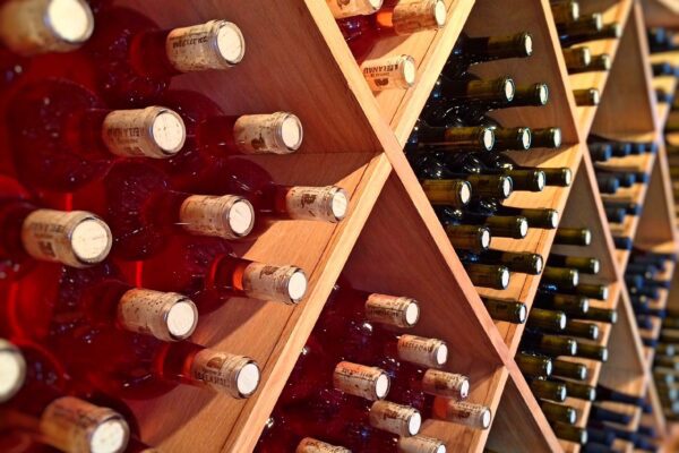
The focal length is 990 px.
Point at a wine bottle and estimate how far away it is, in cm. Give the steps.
Position in the image: (153, 366)
Endpoints: (56, 348), (259, 375)
Apparent size = √((259 − 56)² + (375 − 348)²) = 205 px
Real size ≈ 14.4 cm
Depth = focal length × real size ÷ apparent size = 990 × 14.4 ÷ 205 = 69.5 cm
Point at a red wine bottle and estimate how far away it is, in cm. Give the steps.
Position in the image: (160, 210)
Endpoints: (74, 198), (252, 223)
Apparent size = √((252 − 74)² + (223 − 198)²) = 180 px
Real size ≈ 12.9 cm
Depth = focal length × real size ÷ apparent size = 990 × 12.9 ÷ 180 = 71.0 cm
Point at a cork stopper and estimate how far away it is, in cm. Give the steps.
Position in the image: (66, 237)
Endpoints: (22, 231), (111, 244)
Apparent size = √((111 − 22)² + (244 − 231)²) = 90 px
Real size ≈ 5.4 cm
Depth = focal length × real size ÷ apparent size = 990 × 5.4 ÷ 90 = 59.4 cm
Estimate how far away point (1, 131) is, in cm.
62.8
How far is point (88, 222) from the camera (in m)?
0.595
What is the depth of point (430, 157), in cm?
95.9
